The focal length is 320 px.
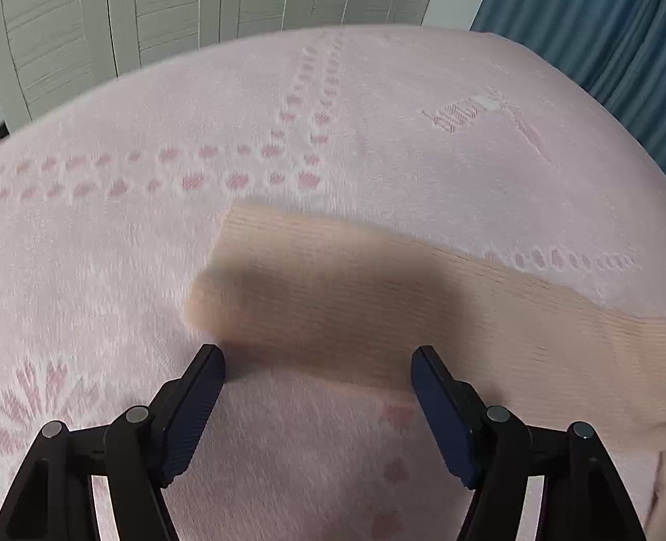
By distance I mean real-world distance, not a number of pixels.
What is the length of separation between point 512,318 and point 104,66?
1.11 m

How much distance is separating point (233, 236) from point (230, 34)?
113.8cm

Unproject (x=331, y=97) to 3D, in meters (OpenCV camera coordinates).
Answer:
(0.000, -0.134, 0.222)

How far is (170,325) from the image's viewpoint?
0.12 metres

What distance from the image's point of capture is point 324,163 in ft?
0.57

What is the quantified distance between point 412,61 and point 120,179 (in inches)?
13.61

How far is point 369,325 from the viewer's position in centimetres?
13.4

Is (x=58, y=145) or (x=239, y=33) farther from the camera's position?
(x=239, y=33)

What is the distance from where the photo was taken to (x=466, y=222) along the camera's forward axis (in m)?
0.17

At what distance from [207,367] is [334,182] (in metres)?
0.11

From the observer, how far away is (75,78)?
57.7 cm

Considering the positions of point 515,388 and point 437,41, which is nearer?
point 515,388

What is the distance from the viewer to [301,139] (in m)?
0.18

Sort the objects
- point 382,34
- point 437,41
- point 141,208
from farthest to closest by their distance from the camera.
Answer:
1. point 437,41
2. point 382,34
3. point 141,208

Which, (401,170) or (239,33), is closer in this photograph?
(401,170)

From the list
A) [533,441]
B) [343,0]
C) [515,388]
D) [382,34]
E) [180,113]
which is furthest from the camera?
[343,0]

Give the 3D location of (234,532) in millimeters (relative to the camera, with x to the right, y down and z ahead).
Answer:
(-34, 94, 81)

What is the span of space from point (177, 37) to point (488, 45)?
0.93 meters

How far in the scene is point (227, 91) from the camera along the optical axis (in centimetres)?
20.1

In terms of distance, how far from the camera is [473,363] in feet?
0.43

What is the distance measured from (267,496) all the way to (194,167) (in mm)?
165

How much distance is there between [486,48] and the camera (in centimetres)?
55.2

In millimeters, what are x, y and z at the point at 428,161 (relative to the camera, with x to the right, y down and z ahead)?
(65, -73, 200)
